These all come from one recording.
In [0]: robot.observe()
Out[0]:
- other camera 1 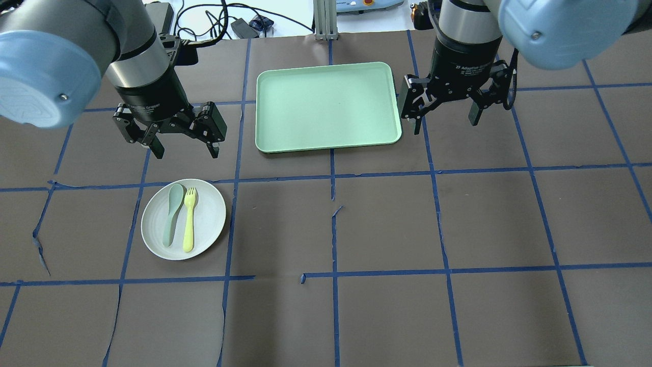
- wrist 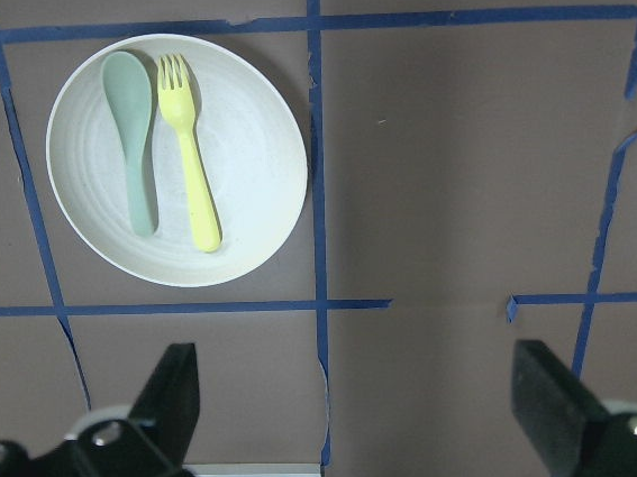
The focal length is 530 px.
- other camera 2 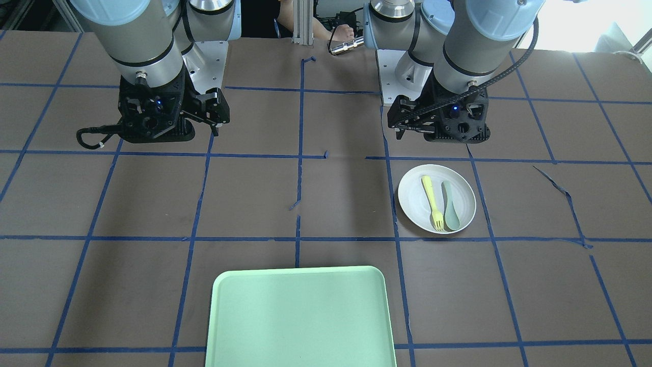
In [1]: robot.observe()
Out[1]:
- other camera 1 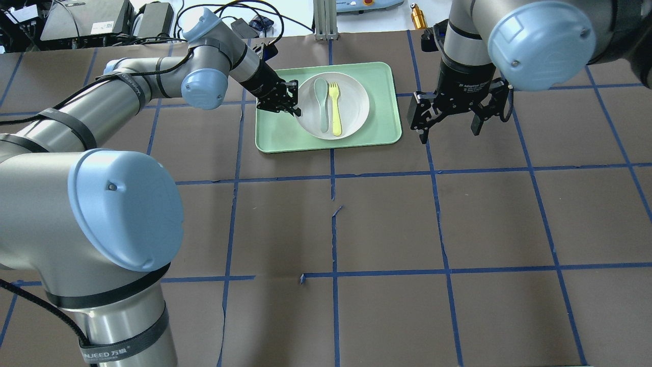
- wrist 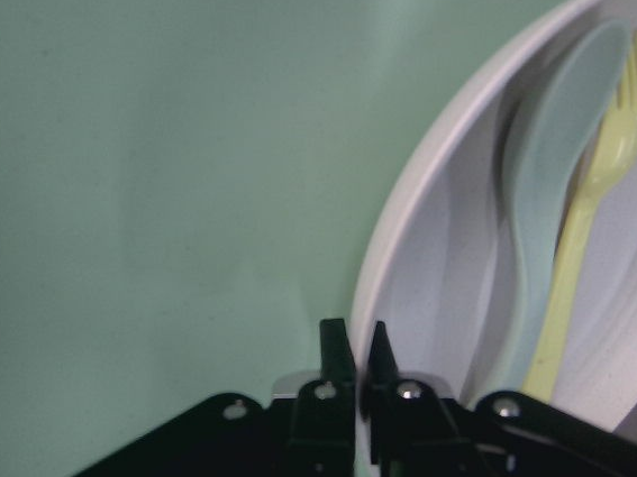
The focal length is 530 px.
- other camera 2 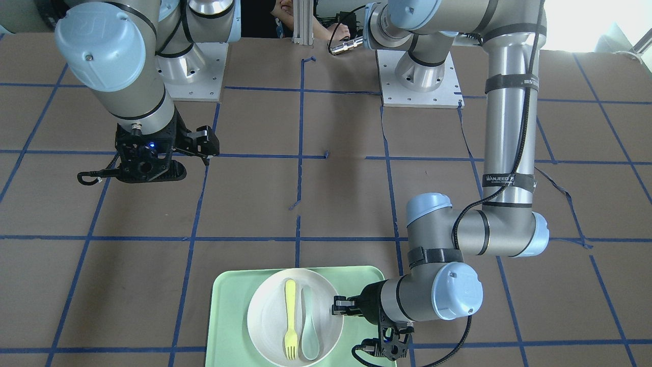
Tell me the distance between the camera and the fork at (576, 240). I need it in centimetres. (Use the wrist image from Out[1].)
21.8 cm

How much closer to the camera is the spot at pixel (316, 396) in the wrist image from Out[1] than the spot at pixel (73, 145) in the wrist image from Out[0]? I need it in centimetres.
29.0 cm

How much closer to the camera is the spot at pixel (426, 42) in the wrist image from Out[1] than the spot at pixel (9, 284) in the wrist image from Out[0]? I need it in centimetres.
30.4 cm

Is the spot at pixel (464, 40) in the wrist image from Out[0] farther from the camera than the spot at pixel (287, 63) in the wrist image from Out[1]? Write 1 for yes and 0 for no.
1

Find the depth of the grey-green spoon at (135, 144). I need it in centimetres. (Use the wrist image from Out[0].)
40.1 cm

